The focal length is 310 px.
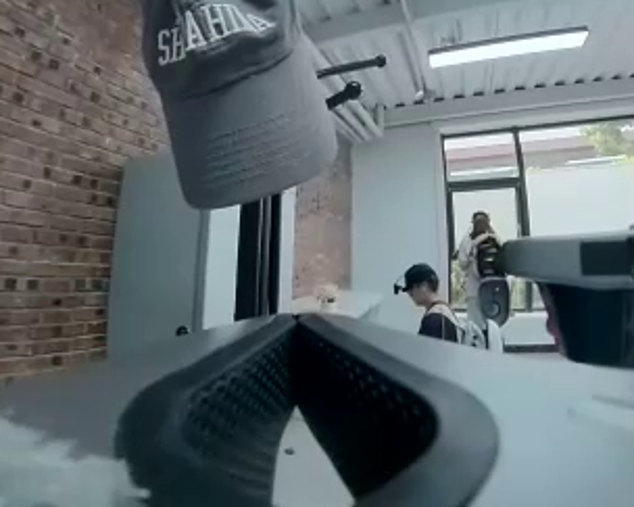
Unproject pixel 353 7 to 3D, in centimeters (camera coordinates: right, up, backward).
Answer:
(31.5, 174.1, -180.8)

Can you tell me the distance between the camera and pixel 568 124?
119.33 inches

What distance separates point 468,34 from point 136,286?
9.465 ft

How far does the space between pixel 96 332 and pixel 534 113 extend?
174.50 inches

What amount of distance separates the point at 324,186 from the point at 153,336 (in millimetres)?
2373

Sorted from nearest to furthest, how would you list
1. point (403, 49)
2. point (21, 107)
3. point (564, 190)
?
1. point (21, 107)
2. point (403, 49)
3. point (564, 190)

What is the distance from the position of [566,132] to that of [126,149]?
14.169ft

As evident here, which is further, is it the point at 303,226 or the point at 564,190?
the point at 564,190

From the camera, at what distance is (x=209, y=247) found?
90.6 cm

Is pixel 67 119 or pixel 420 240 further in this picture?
pixel 420 240

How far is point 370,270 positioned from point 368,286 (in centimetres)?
20.2

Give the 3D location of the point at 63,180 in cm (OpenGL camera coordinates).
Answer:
(-94.4, 21.4, -94.4)

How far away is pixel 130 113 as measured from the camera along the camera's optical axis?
3.775ft

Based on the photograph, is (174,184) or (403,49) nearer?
(174,184)

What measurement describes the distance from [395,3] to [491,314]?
2.371m

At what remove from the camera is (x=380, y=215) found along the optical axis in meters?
3.821

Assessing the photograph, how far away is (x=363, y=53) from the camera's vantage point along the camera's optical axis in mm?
2411

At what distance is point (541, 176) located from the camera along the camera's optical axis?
127.41 inches

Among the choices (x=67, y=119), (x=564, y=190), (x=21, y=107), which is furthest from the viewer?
(x=564, y=190)

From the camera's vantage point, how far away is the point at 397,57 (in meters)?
2.469

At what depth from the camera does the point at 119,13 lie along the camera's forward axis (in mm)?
967

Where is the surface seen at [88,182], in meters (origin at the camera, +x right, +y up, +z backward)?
(-0.900, 0.229, -1.040)

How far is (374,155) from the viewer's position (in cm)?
378.6
